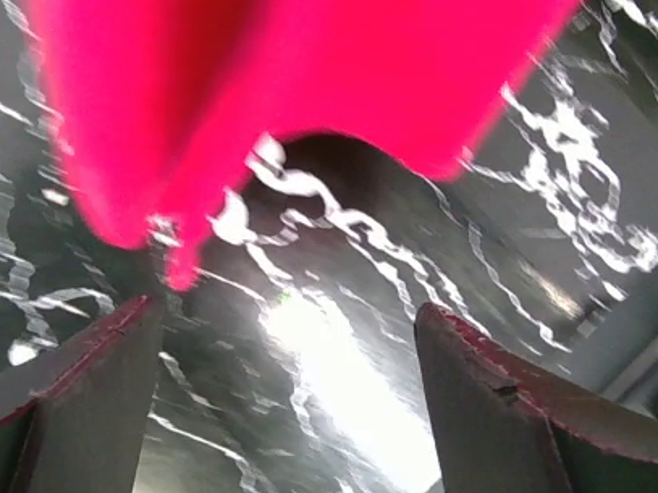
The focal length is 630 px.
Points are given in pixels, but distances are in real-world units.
Operator: Straight-line distance, the spot at (47, 122) to the spot at (37, 92)? Round it. Write numbers in words.
Robot: two centimetres
Operator: Straight-line distance, the spot at (12, 220) to the spot at (50, 417)? Round it. Write numbers in words.
Robot: thirty centimetres
Operator: Straight-line distance, the spot at (582, 21) to the spot at (435, 202)? Round it. Write numbers in words.
Robot: sixteen centimetres
Operator: How far off is the spot at (556, 80) from whoever took this picture? Round it. Write numbers in words.
Robot: forty centimetres
Operator: How far into the scene is the spot at (47, 122), counting from the camera? Round it. Write numbers in words.
Robot: thirty-six centimetres
Operator: Given 30 centimetres, is the spot at (37, 92) nearer the camera than that? (Y/N)
Robot: N
Operator: Need depth of the spot at (582, 21) from the camera. Round it. Write numbers in words.
Robot: forty-one centimetres
